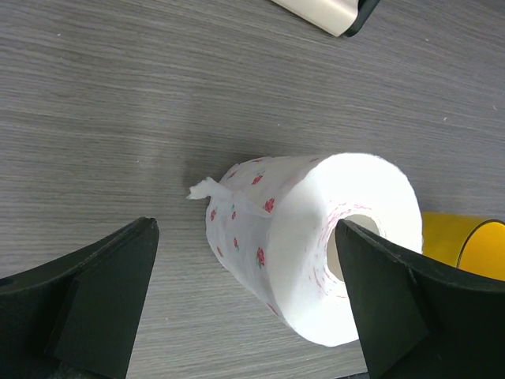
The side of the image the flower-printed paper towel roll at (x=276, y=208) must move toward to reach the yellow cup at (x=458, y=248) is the right.
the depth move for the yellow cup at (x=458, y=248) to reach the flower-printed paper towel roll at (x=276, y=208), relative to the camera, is closer
